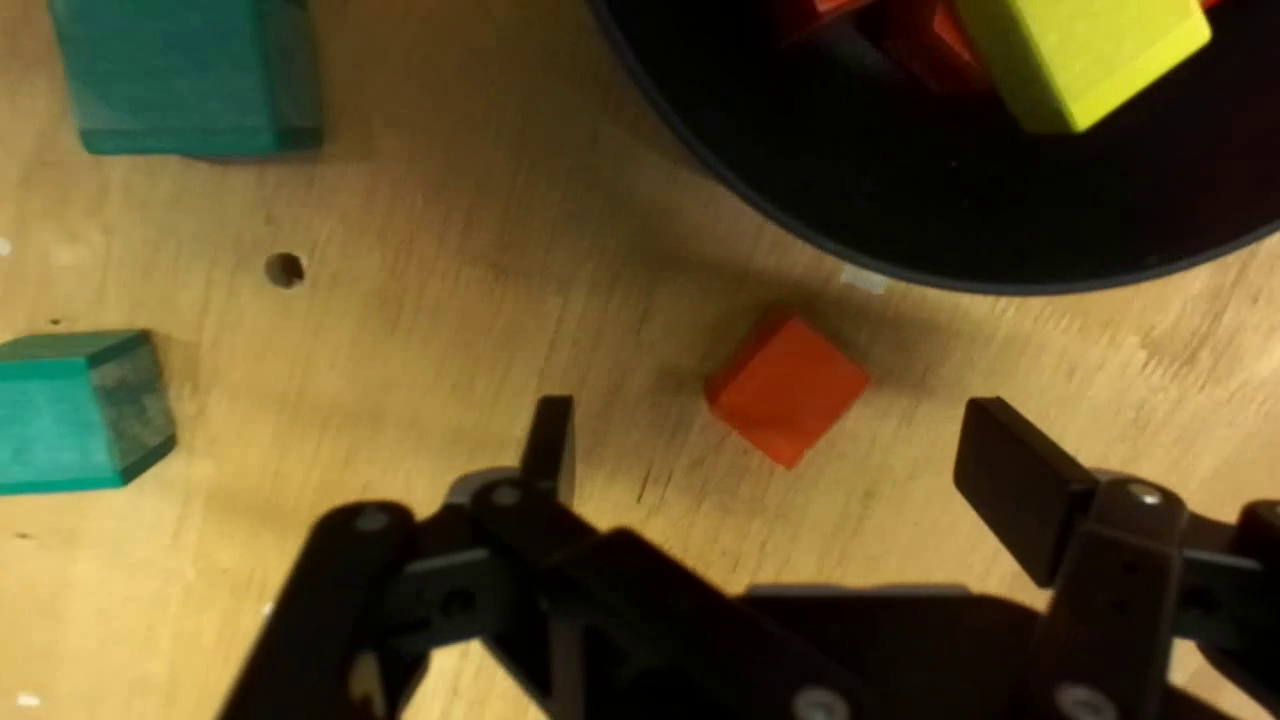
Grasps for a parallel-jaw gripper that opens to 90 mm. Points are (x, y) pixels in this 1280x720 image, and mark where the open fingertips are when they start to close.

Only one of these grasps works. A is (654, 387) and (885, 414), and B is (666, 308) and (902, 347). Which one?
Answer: A

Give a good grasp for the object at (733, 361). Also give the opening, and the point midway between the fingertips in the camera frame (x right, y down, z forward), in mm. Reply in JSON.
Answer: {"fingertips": [[649, 345], [897, 410]], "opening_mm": 71, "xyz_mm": [36, 4, 197]}

